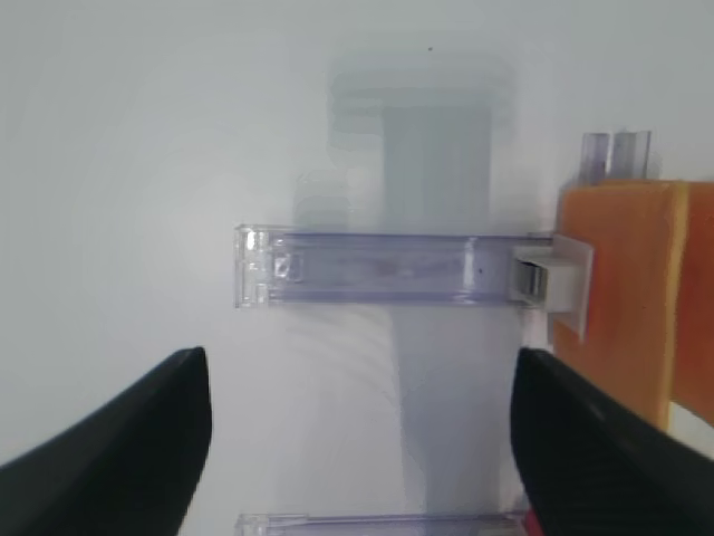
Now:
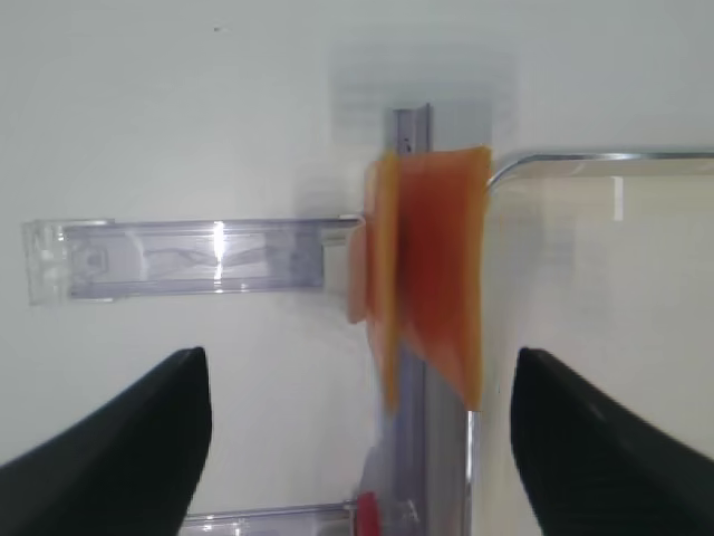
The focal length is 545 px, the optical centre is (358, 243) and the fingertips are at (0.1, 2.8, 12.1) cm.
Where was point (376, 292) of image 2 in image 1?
[641, 317]
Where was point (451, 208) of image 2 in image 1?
out of view
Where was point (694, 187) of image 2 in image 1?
out of view
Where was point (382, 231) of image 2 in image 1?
[676, 255]
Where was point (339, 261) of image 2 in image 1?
[567, 282]
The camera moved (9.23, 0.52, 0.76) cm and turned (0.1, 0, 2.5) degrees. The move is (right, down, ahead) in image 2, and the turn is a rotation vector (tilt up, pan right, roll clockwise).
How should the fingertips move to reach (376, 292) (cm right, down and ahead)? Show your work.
Match in image 1: (641, 317)
Lens distortion: small
With the camera's turn undone = (641, 317) rotated by (-0.1, 0, -2.5) degrees = (644, 306)
Parallax in x = 644 - 376 = 268 px
Pixels from centre = 644 - 358 = 286 px
Depth = (focal length × move right - pixels from centre × move ahead) / parallax = (545 × 9.23 - 286 × 0.76) / 268 = (5030.35 - 217.36) / 268 = 4812.99 / 268 = 18.0 cm
Right of the camera = (x - centre x) × depth / focal length = (376 - 358) × 18.0 / 545 = 0.6 cm
Down from the camera = (y - centre y) × depth / focal length = (292 - 243) × 18.0 / 545 = 1.6 cm
From the fingertips = (right, down, depth) - fingertips = (0.6, 1.6, 18.0) - (0.1, 2.8, 12.1) = (0.5, -1.2, 5.9) cm
If I closed now, would that point be between the fingertips? no
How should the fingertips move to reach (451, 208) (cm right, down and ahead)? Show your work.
Match in image 1: out of view, so can't triangulate
Estimated depth ≈ 18.2 cm
Right of the camera = (x - centre x) × depth / focal length = (451 - 358) × 18.2 / 545 = 3.1 cm
Down from the camera = (y - centre y) × depth / focal length = (208 - 243) × 18.2 / 545 = -1.2 cm
From the fingertips = (right, down, depth) - fingertips = (3.1, -1.2, 18.2) - (0.1, 2.8, 12.1) = (3.0, -4.0, 6.1) cm
If I closed now, would that point be between the fingertips? no
